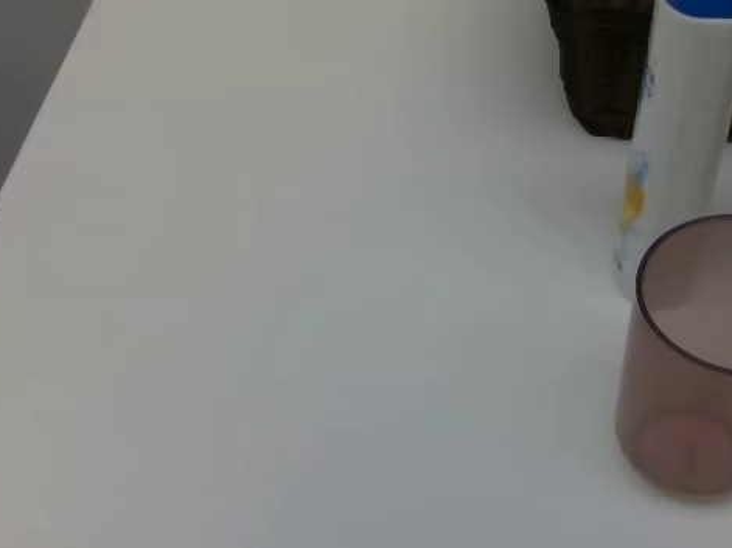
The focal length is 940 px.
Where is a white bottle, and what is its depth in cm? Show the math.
Location: (701, 38)
Edge pixels: (632, 138), (719, 153)
Apparent span = √((719 − 632)² + (153 − 138)²) = 88 px
Real span ≈ 3.6 cm
Distance from the camera = focal length × real span ÷ apparent span = 940 × 3.6 ÷ 88 = 38.5 cm
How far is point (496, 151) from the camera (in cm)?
50.8
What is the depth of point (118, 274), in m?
0.470
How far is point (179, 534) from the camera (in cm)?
38.4
